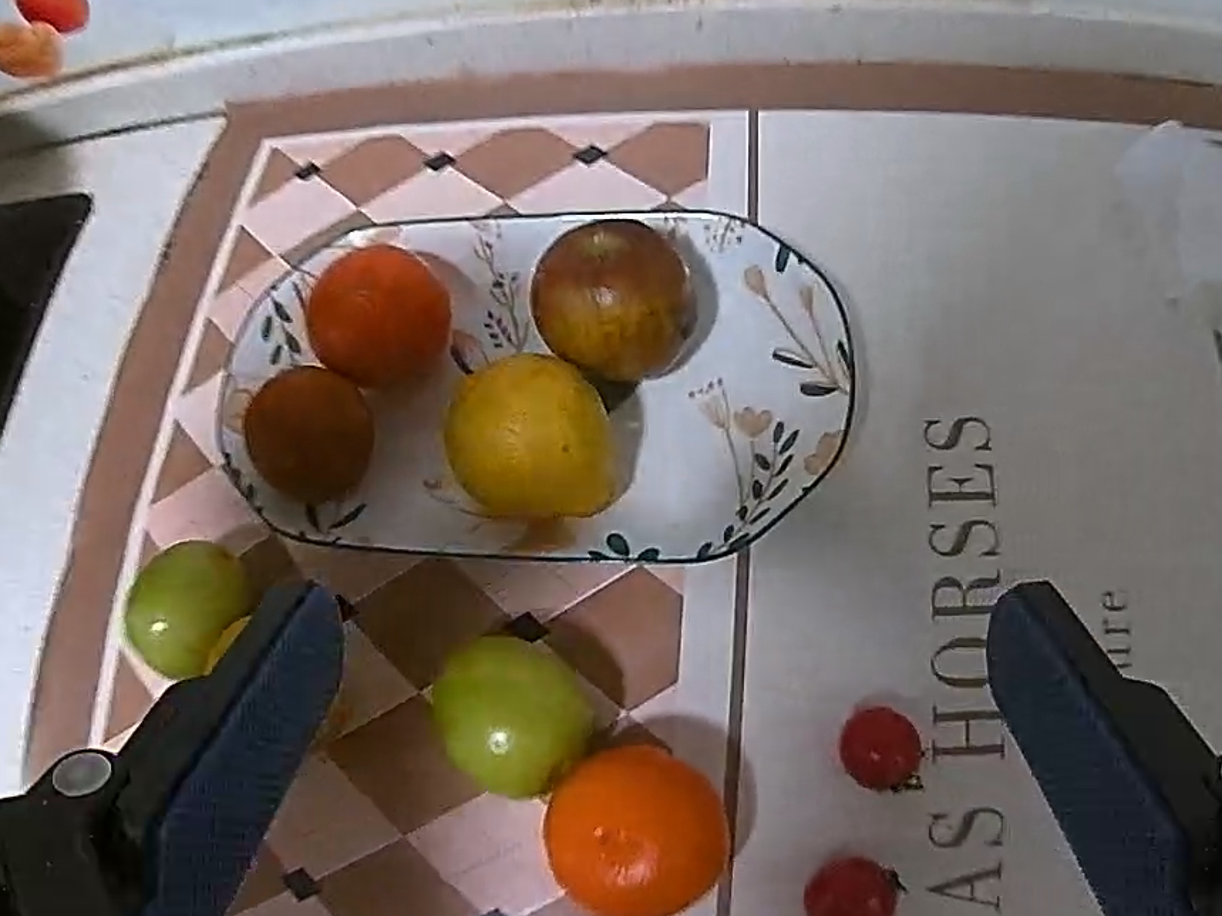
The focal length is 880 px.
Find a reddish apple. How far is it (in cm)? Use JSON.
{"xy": [615, 297], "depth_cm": 32.3}
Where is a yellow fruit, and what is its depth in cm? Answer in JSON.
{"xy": [527, 437], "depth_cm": 29.8}
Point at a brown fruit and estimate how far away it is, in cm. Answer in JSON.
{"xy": [309, 433], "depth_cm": 31.8}
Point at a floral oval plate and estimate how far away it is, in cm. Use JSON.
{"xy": [797, 380], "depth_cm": 34.9}
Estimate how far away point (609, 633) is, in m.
0.322
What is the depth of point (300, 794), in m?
0.297
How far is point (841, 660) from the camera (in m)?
0.306
